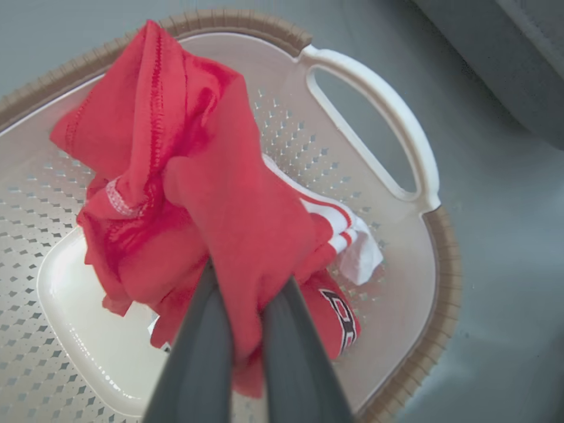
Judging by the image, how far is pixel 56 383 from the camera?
199mm

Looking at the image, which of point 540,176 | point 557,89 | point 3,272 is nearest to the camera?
point 3,272

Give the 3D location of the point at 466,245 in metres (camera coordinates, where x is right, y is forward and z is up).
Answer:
(0.204, 0.336, -0.037)

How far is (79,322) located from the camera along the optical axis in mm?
243

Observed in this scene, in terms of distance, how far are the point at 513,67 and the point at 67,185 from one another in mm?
415

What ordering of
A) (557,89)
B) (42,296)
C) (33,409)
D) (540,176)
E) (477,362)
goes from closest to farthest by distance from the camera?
1. (33,409)
2. (42,296)
3. (557,89)
4. (477,362)
5. (540,176)

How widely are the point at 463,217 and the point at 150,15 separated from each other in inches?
16.72

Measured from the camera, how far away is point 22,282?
0.211 m

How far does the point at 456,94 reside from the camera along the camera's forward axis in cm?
36.1

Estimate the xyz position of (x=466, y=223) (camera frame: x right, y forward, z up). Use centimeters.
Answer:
(20.6, 33.9, -1.3)

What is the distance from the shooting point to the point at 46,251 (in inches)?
9.10

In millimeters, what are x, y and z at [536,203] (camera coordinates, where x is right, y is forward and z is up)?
(302, 359, 10)

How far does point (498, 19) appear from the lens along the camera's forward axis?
261mm

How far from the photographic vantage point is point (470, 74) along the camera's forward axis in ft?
1.200

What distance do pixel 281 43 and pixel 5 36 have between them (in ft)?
1.109

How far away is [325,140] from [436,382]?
0.930 feet

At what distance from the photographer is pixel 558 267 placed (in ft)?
1.160

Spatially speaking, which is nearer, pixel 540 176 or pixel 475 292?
pixel 475 292

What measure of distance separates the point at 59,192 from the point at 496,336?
1.475 feet

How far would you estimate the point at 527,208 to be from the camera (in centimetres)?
35.6

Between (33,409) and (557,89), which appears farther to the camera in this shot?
(557,89)

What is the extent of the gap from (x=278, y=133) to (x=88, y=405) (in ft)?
0.876
